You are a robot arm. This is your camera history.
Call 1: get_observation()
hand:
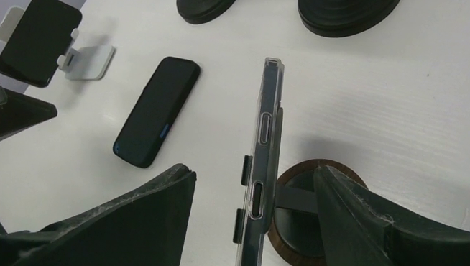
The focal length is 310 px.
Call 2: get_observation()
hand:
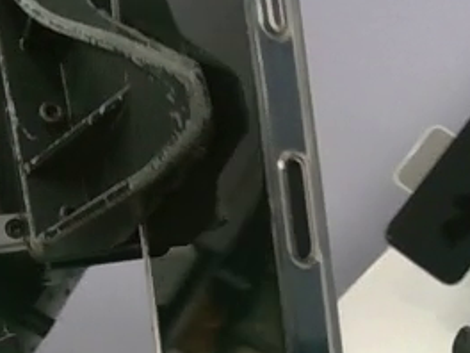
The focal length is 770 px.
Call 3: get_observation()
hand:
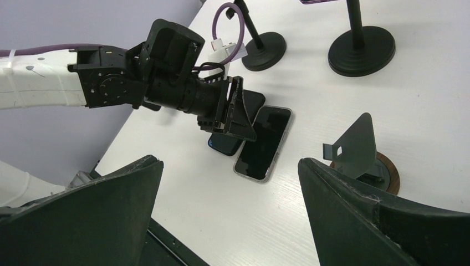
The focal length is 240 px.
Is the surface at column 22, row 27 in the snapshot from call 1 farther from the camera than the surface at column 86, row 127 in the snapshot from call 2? yes
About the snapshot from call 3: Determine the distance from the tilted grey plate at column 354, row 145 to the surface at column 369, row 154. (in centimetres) 3.8 centimeters
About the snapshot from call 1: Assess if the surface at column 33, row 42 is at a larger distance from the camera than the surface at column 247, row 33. yes
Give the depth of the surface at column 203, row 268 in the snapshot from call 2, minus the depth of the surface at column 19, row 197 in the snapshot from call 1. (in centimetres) -34.6 centimeters
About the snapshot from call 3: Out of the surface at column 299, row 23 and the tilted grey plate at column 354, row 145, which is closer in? the tilted grey plate at column 354, row 145
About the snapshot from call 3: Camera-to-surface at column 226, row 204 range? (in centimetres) 43.8 centimeters
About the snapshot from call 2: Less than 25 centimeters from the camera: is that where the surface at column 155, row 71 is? yes
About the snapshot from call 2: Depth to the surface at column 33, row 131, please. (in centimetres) 21.3 centimeters
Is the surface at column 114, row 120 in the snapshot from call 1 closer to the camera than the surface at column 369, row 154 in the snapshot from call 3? no
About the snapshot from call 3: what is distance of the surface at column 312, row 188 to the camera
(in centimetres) 12.5 centimeters
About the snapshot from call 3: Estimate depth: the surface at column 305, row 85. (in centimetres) 47.4 centimeters
